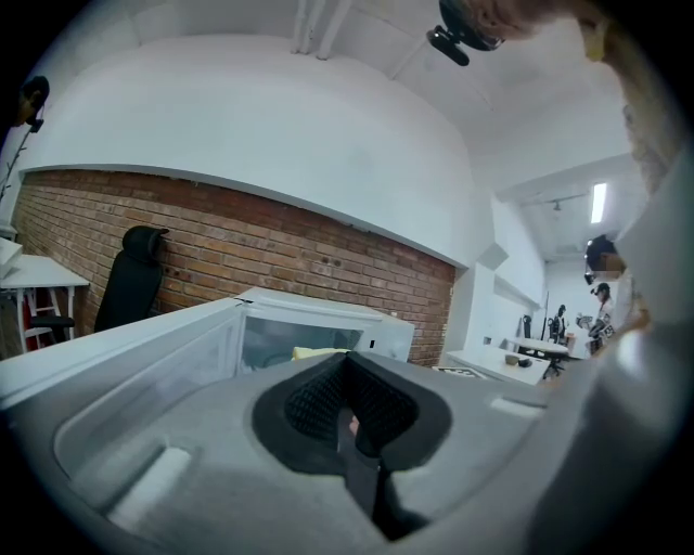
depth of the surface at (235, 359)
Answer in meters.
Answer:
Approx. 0.283 meters.
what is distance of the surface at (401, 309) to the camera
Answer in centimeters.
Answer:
Approx. 106.1 centimeters.
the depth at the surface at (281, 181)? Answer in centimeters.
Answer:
Approx. 65.7 centimeters.
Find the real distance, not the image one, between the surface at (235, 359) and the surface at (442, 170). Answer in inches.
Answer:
Approx. 65.5 inches.
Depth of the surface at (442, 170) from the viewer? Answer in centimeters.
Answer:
Approx. 109.8 centimeters.
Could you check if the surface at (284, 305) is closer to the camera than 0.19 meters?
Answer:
No.
